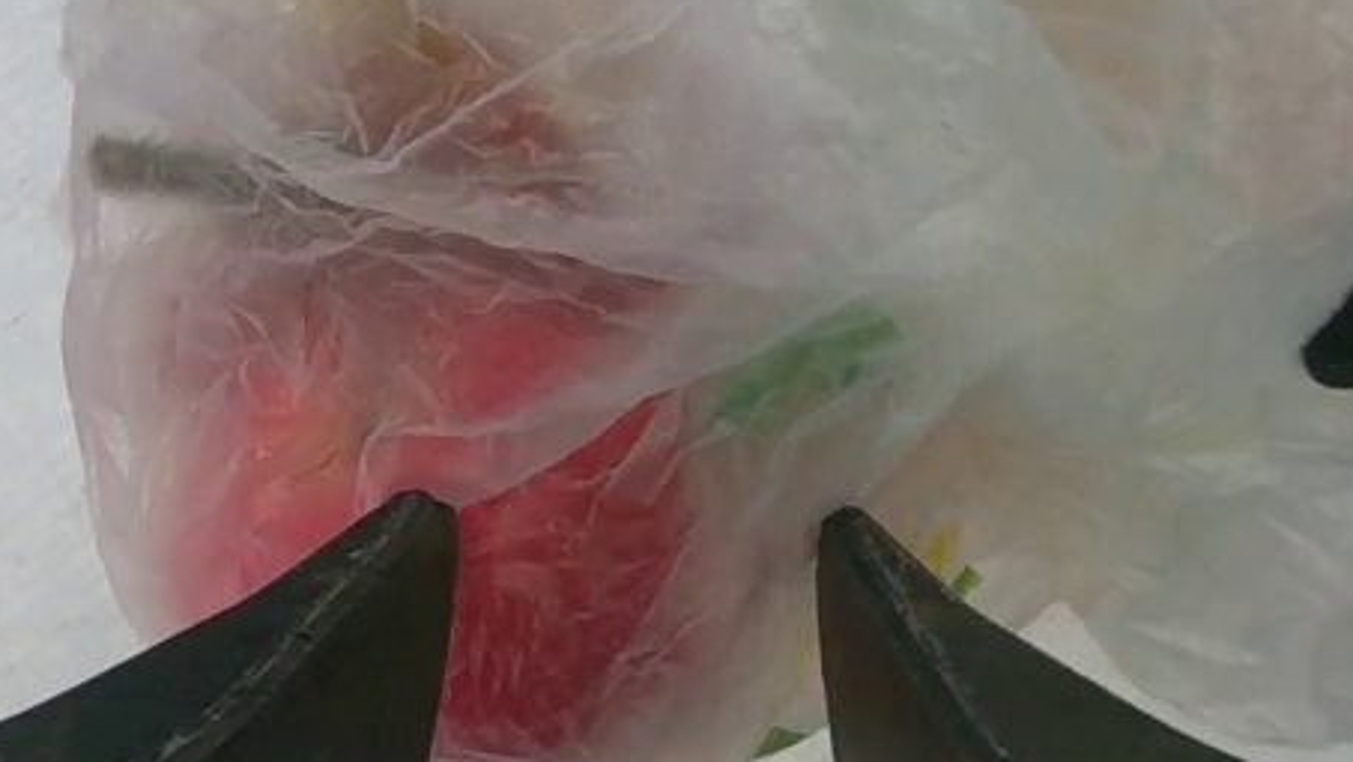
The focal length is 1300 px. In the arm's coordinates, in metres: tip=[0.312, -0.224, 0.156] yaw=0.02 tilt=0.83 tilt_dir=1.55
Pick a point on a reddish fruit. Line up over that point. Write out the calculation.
Reddish fruit: pixel (521, 458)
Going straight down, the gripper lands at: (626, 510)
Error right in the picture: about -0.013 m
Error up in the picture: about 0.006 m
Picture right, in the arm's axes = (cos(yaw), sin(yaw)) = (cos(0.02), sin(0.02)) = (1.000, 0.020)
Picture up, in the arm's axes = (-sin(yaw), cos(yaw)) = (-0.020, 1.000)
Move = error right * picture right + error up * picture up = -0.013 * (1.000, 0.020) + 0.006 * (-0.020, 1.000) = (-0.013, 0.006) m
Goal = tip + move = (0.312, -0.224) + (-0.013, 0.006) = (0.299, -0.218) m
Distance to move = sqrt((-0.013)^2 + 0.006^2) = 0.014 m
Lined up already (within 0.02 m)? 0.014 < 0.02, so yes
